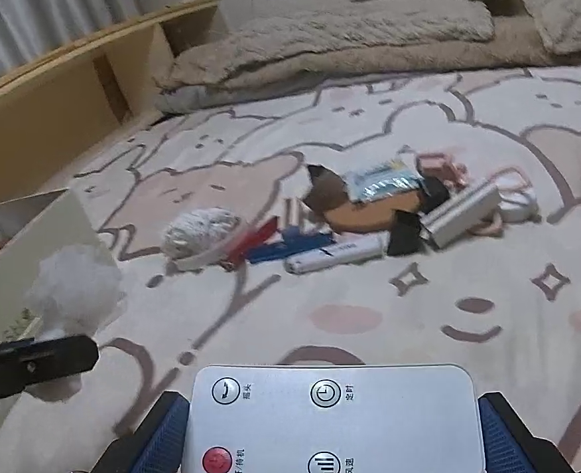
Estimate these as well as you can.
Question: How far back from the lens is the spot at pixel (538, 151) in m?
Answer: About 0.376 m

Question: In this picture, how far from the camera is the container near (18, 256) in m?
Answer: About 0.322 m

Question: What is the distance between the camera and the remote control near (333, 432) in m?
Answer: About 0.096 m

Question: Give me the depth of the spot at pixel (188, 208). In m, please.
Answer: About 0.544 m

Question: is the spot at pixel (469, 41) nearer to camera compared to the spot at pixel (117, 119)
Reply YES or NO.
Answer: YES

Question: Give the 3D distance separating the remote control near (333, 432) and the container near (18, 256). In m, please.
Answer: About 0.350 m

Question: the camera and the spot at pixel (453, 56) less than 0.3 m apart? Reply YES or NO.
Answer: NO

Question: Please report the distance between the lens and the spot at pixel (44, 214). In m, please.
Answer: About 0.348 m

